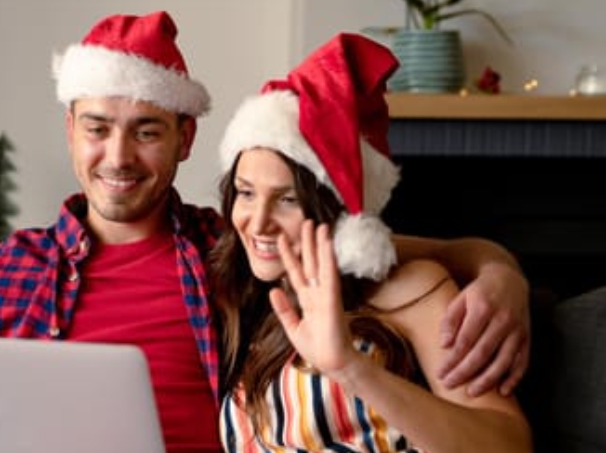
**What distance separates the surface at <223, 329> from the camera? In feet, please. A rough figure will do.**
7 ft

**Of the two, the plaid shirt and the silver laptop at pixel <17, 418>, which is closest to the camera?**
The silver laptop

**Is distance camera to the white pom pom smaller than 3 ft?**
Nope

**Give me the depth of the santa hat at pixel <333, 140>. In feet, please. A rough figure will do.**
6 ft

